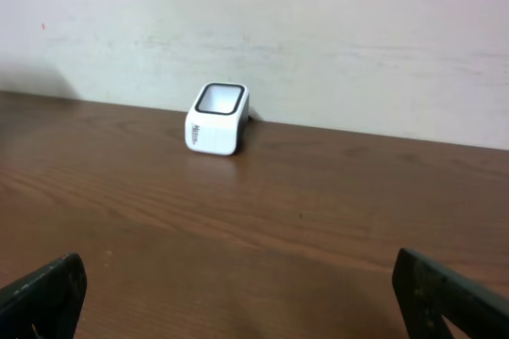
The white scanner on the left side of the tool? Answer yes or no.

yes

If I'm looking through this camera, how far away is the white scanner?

Estimated at 48.4 cm.

